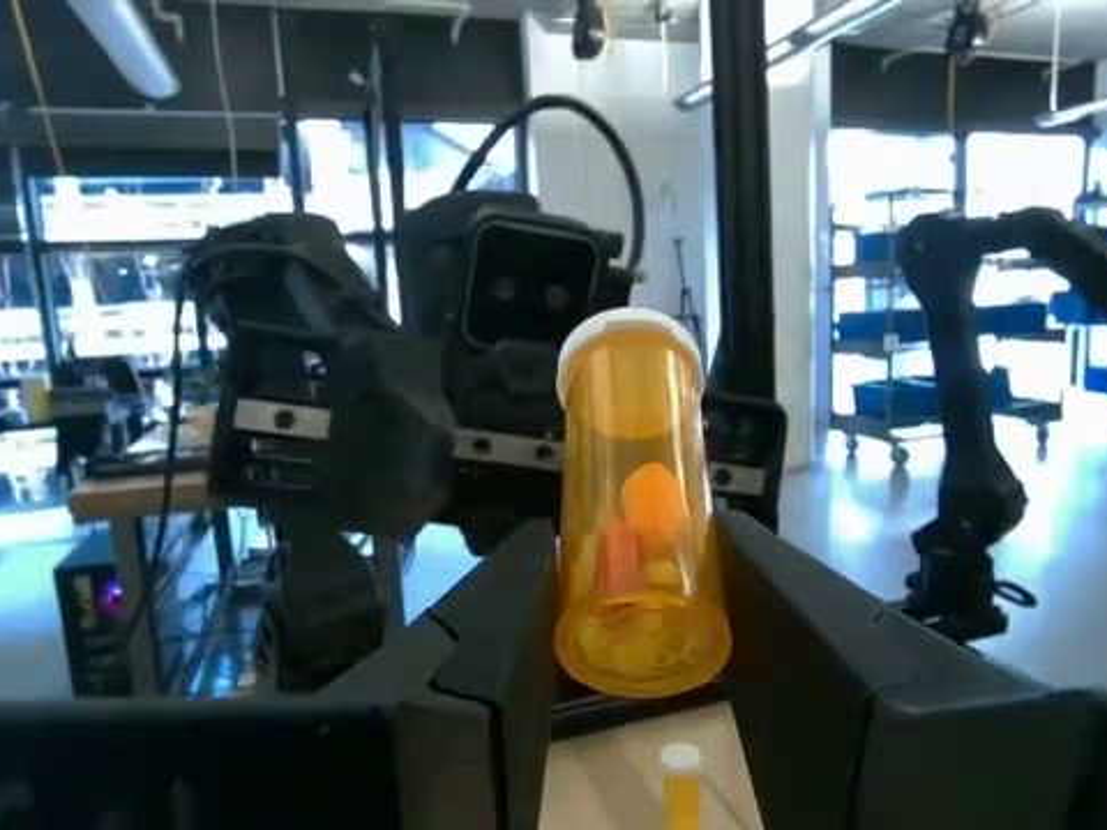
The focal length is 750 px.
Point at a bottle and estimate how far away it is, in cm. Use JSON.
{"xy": [639, 623], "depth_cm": 9.4}
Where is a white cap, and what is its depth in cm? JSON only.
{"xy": [681, 761], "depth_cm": 47.2}
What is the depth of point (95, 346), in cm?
394.0
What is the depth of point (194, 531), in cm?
279.1
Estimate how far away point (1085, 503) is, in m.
3.78
